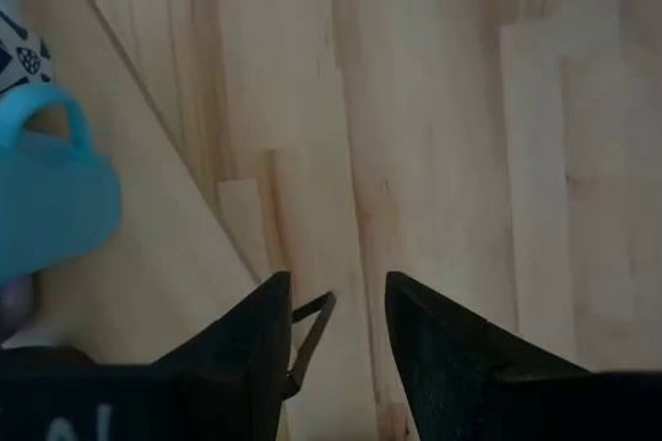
In gripper terms, how much left/right and up/down until the tool tip points at the handle located at (32, 97)? -> 5.2 inches left, then 1.9 inches up
Which way should you move, and how far in each direction, so you point directly at the blue mug? -> 5.5 inches left, then 0.4 inches up
How much more forward travel do the fingers need to be level with the blue mug? -> 2.9 inches
Along the direction of approach, how far does the handle located at (32, 97) lie ahead of the tips? -> 3.3 inches
